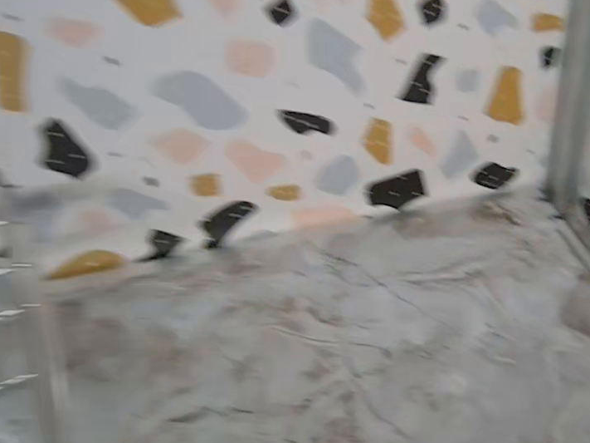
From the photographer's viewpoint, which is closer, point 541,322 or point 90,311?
point 541,322

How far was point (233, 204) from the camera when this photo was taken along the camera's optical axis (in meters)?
0.521

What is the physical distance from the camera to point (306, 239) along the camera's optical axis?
0.495 m

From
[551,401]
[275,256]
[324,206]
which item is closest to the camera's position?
[551,401]

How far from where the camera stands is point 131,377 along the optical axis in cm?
40.5

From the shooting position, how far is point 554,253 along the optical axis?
1.399 feet

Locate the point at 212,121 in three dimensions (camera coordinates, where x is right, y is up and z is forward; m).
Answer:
(-0.054, 0.069, 0.483)

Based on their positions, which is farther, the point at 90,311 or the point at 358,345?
the point at 90,311

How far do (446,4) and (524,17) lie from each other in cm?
7.1

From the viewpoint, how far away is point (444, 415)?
32.8 cm

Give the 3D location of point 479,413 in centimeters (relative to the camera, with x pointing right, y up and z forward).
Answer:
(11.2, -11.2, 32.4)

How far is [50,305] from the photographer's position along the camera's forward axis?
1.571 ft

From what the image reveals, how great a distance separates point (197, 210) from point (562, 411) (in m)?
0.336

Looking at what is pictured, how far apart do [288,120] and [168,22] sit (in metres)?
0.101

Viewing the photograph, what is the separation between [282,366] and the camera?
1.272 feet

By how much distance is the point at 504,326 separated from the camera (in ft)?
1.235

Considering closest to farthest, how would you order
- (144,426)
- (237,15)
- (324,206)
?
(144,426)
(237,15)
(324,206)

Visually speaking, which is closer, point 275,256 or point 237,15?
point 237,15

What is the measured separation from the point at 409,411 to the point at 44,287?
0.315 m

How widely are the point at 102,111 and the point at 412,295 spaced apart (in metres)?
0.252

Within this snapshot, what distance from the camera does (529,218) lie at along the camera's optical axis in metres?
0.468

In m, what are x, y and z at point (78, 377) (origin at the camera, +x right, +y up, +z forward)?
(-0.130, -0.097, 0.414)

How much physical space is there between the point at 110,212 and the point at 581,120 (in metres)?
0.409
